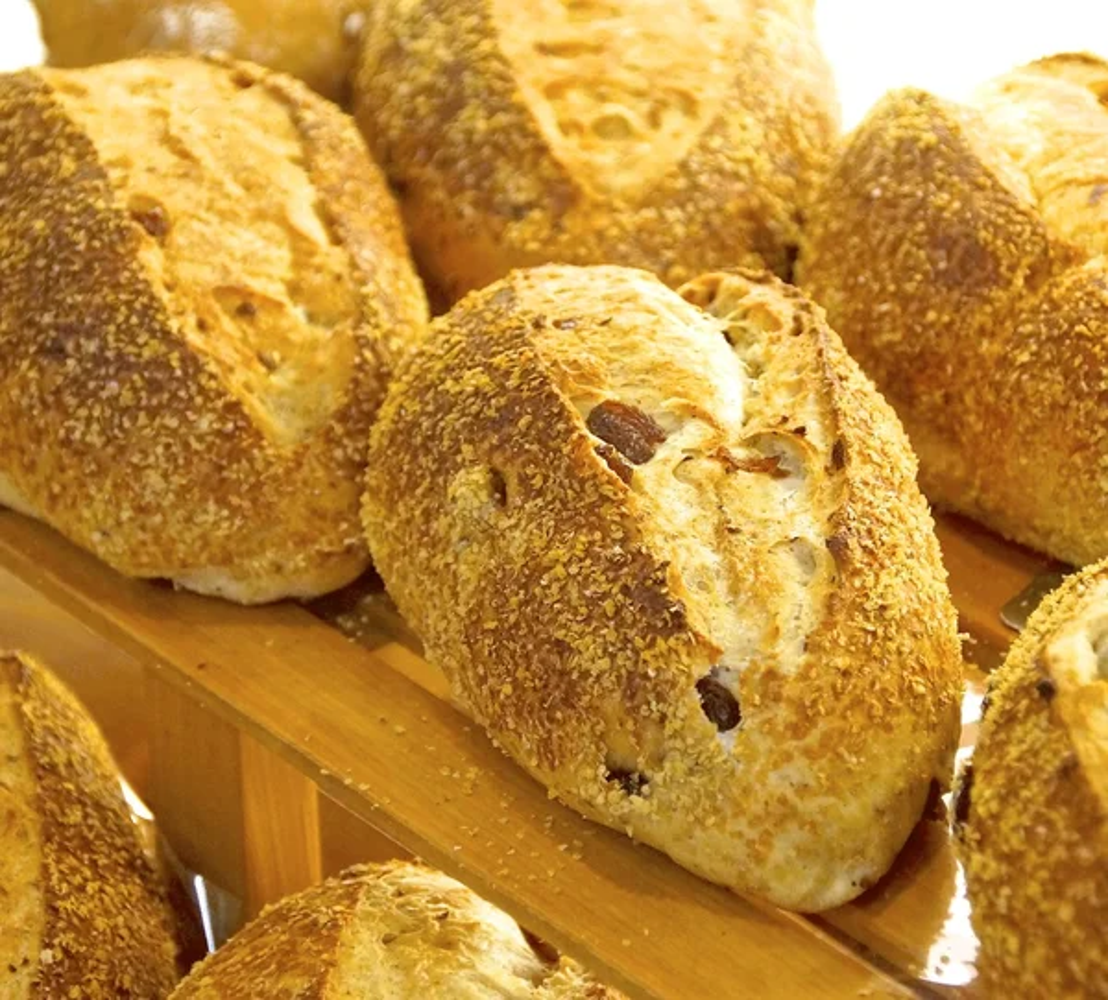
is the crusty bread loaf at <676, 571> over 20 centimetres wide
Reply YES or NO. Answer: NO
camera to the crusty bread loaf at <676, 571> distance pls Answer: 52.5 centimetres
